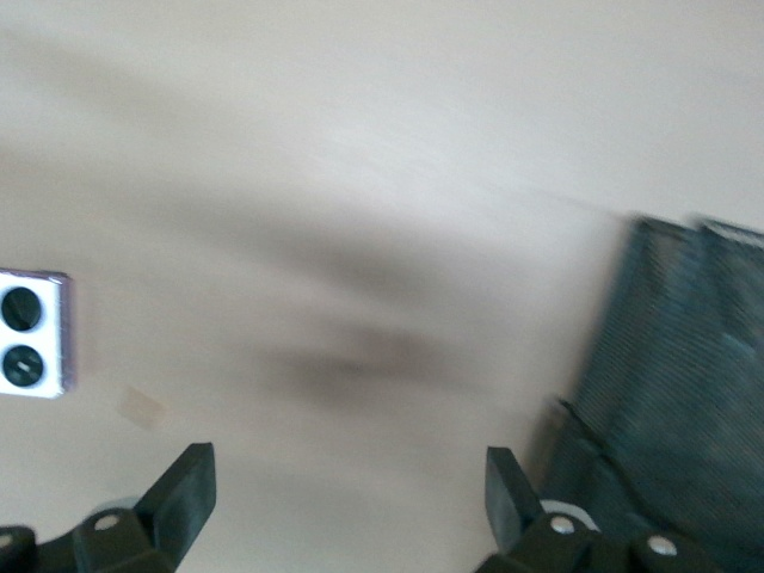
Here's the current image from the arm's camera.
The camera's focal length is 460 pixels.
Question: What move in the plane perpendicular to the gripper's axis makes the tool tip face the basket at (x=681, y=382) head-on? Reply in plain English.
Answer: To face the basket at (x=681, y=382) head-on, the hand should translate 5.8 in to the right and 0.4 in up.

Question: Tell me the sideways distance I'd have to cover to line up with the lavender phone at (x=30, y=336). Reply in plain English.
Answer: The arm's lateral step to align the jaws with the lavender phone at (x=30, y=336) is 9.0 in to the left.

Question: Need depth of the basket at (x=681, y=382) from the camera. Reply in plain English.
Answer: The depth at the basket at (x=681, y=382) is 8.3 in.

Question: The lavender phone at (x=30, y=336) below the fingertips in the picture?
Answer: No.

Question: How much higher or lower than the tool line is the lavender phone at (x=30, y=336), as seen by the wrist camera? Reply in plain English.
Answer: The up/down move of the end effector in its own frame that lines it up with the lavender phone at (x=30, y=336) is 0.4 in up.

